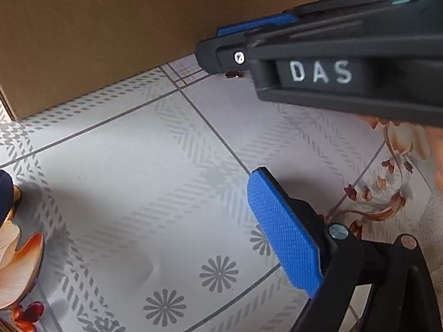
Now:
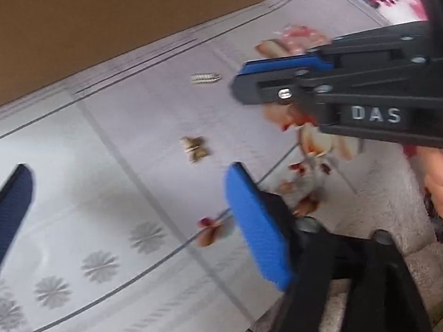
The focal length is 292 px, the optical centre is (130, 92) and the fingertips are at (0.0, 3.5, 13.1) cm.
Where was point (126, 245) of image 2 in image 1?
[247, 247]
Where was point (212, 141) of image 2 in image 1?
[315, 137]
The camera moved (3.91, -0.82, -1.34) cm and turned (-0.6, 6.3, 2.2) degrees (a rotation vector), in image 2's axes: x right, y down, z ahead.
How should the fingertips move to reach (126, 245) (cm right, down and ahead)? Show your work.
In image 1: (247, 247)
Lens distortion: too large to triangulate
Depth by eye ≈ 11.7 cm
Right of the camera ≈ -0.2 cm
Down from the camera ≈ 6.8 cm
From the fingertips = (right, down, depth) - fingertips = (-0.2, 6.8, 11.7) - (0.0, 3.5, 13.1) = (-0.2, 3.3, -1.4) cm
Between the fingers? no
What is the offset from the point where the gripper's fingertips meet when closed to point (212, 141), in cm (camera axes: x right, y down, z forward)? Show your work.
In image 1: (315, 137)
Lens distortion: too large to triangulate
Depth by eye ≈ 15.4 cm
Right of the camera ≈ 4.5 cm
Down from the camera ≈ 2.6 cm
From the fingertips = (right, down, depth) - fingertips = (4.5, 2.6, 15.4) - (0.0, 3.5, 13.1) = (4.5, -0.9, 2.3) cm
Between the fingers? no
